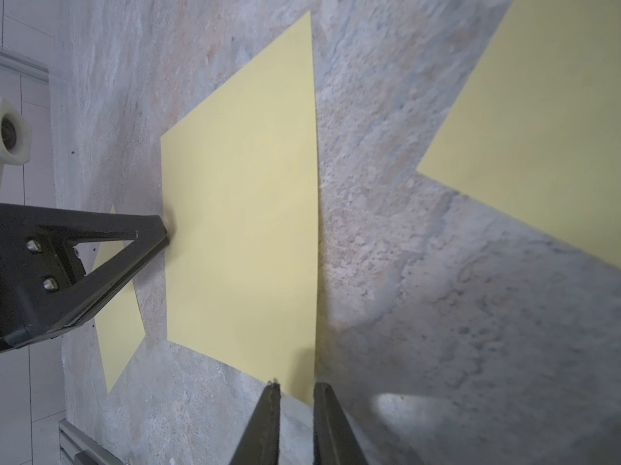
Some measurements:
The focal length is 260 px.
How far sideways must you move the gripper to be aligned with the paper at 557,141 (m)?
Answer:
0.060 right
